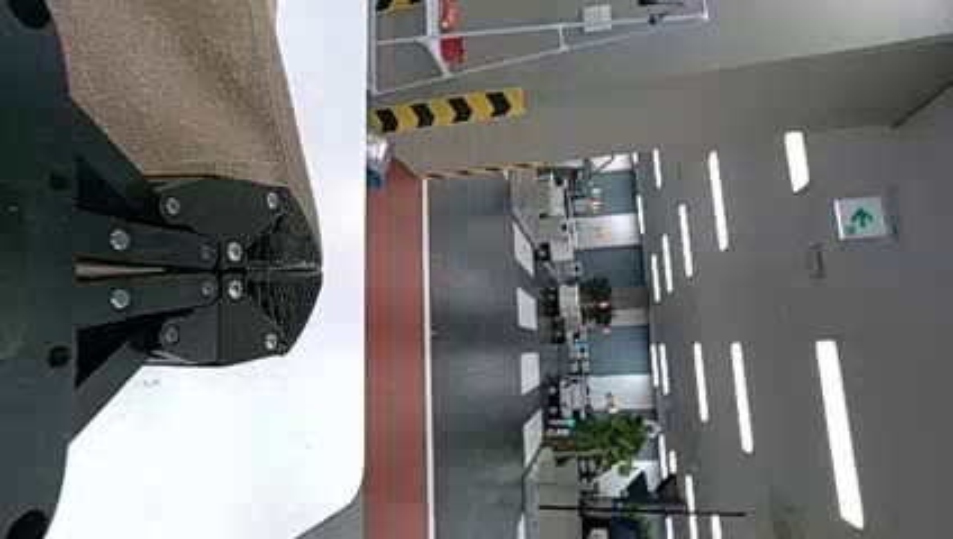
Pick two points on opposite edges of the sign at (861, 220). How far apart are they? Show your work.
Real span ≈ 22.5 cm
Edges: (859, 199), (864, 239)
Span in pixels = sqrt((864 - 859)^2 + (239 - 199)^2) = 40 px
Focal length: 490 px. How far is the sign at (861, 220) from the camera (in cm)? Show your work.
Distance from the camera = focal length * real span / span in pixels = 490 * 22.5 / 40 = 275.6 cm
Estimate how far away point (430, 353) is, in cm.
336.9
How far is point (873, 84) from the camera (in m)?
2.180
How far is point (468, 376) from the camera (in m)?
4.218
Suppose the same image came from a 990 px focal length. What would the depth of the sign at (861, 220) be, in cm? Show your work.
Distance from the camera = focal length * real span / span in pixels = 990 * 22.5 / 40 = 556.9 cm
